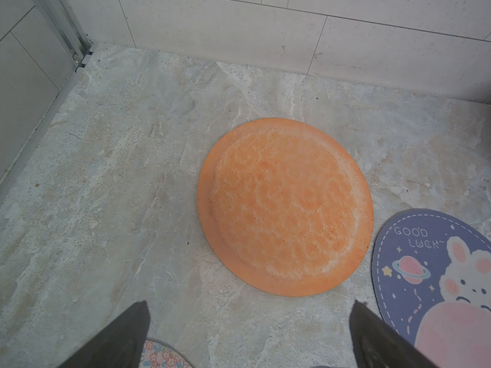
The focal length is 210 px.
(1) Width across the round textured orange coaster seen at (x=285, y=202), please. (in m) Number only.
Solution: 0.211
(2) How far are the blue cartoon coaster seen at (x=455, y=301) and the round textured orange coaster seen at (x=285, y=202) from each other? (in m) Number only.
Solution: 0.202
